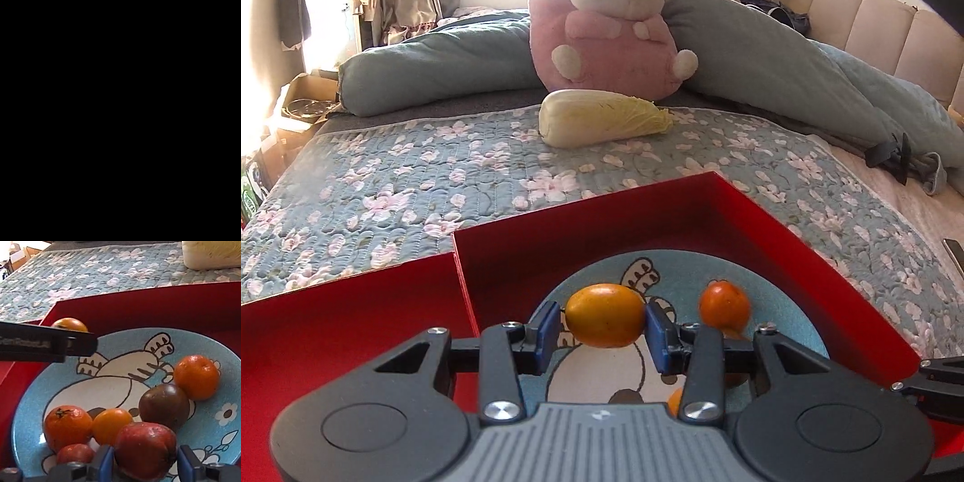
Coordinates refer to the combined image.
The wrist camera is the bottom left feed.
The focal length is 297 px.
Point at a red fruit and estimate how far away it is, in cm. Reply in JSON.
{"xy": [144, 449], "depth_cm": 12.9}
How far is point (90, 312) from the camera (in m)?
0.34
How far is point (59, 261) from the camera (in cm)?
68.5
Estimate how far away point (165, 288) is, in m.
0.31
